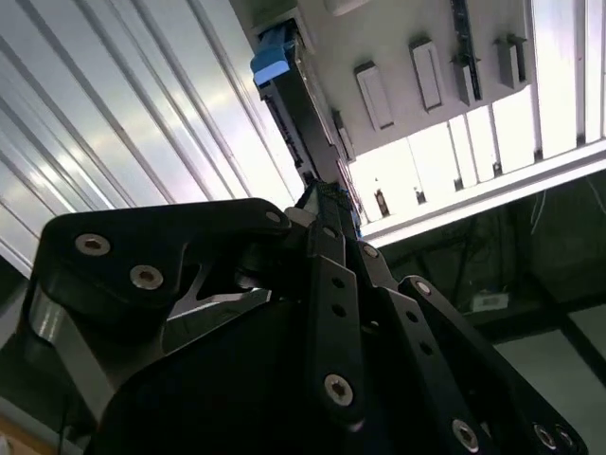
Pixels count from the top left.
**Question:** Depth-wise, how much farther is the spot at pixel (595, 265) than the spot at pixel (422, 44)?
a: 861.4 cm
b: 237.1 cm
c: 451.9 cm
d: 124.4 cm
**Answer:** d

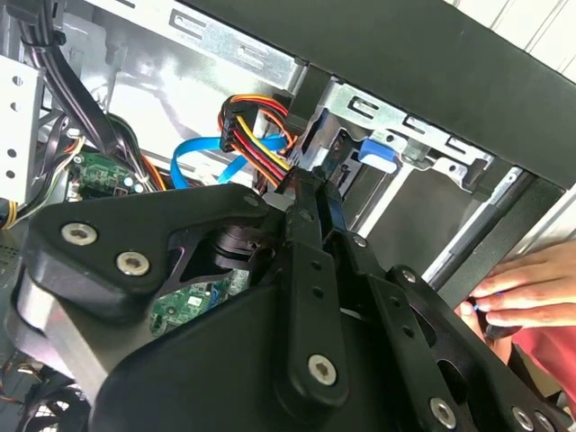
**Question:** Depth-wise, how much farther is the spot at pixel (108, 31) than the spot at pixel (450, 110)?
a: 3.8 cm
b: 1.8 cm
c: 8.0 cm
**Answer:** c

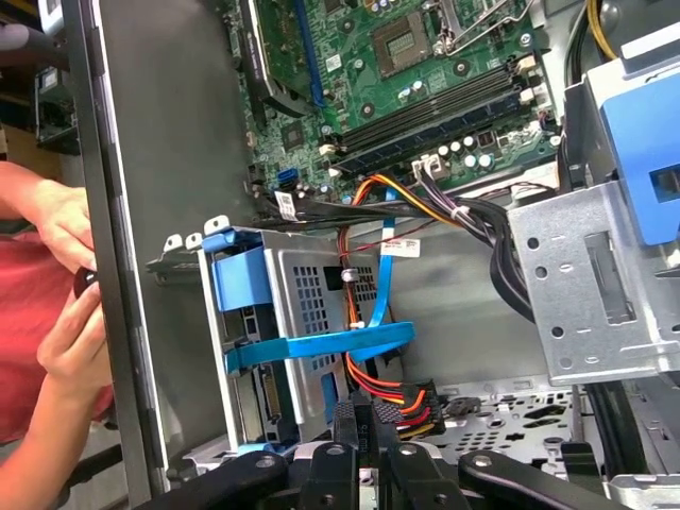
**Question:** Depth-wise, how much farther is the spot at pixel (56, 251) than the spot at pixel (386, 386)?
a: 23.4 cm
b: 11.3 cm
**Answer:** a

